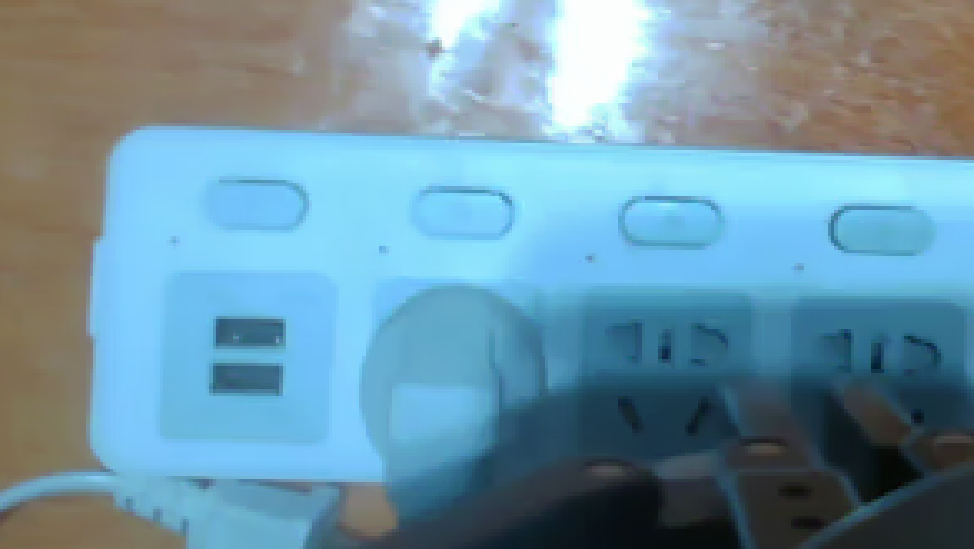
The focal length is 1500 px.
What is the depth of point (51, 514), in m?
0.335
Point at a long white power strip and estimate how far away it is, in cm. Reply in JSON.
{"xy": [959, 277], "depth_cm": 31.7}
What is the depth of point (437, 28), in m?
0.347
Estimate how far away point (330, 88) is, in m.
0.345
